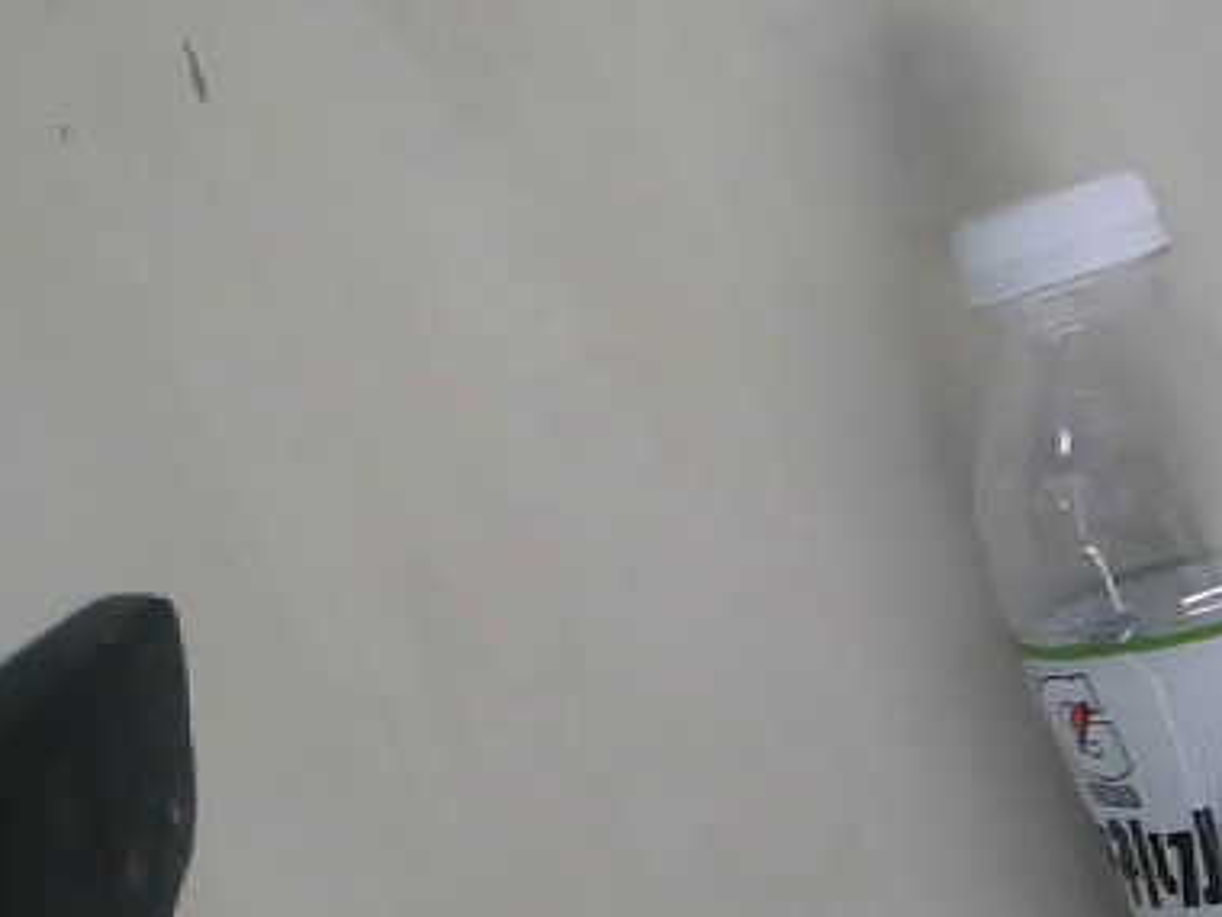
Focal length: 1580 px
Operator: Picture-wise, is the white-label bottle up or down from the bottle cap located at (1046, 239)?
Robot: Down.
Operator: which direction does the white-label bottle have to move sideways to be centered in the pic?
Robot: Left.
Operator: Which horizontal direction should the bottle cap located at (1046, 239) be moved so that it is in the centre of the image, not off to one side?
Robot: Left.
